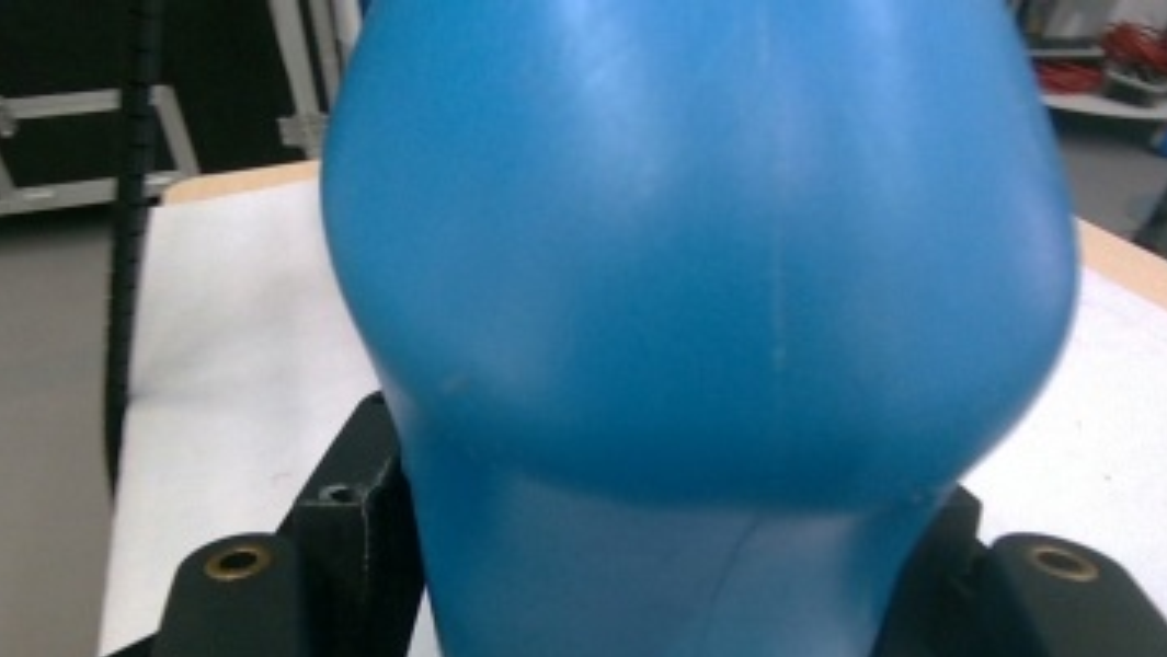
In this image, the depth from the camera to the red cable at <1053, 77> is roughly 82.5 in.
